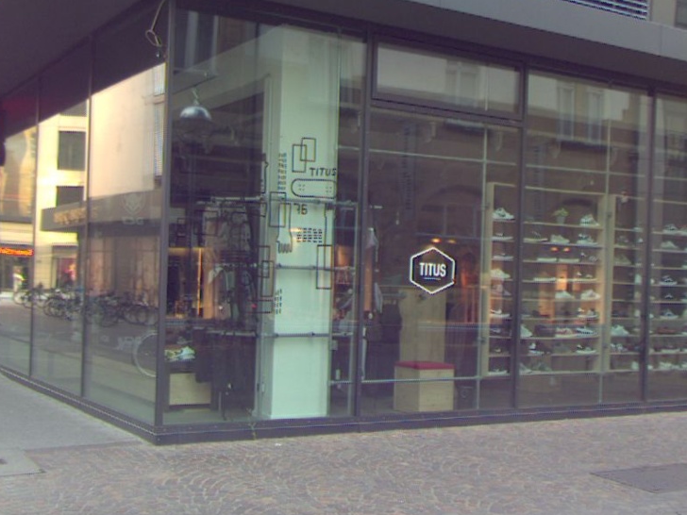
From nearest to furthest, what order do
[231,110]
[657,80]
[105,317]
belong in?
[657,80], [231,110], [105,317]

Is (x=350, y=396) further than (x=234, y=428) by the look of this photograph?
Yes

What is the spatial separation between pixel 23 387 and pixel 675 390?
788 centimetres

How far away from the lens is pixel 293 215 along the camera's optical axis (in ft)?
29.8

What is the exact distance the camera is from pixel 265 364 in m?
8.99

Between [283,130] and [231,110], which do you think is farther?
[231,110]

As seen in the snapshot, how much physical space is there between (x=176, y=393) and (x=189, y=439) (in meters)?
1.48

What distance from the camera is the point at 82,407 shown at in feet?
30.3

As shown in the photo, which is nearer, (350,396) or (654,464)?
(654,464)

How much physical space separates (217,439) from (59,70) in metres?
5.82

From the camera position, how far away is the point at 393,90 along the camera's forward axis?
922 centimetres

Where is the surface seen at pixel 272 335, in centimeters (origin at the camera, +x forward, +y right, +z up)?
(900, -71, -73)

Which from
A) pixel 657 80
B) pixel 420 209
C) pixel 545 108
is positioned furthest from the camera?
pixel 420 209

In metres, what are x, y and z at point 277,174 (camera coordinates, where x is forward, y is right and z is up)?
(8.96, -0.65, 0.77)

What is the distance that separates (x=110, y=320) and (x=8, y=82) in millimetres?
17569

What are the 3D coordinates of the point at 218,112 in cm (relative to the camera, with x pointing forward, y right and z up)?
(1358, -186, 204)

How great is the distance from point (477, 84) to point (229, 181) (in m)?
11.9

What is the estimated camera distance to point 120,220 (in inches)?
340

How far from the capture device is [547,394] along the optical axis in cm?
1094

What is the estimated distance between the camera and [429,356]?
11174 mm

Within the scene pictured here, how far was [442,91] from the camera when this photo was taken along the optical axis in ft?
33.0

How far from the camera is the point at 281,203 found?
29.6 ft

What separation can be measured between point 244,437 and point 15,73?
627cm
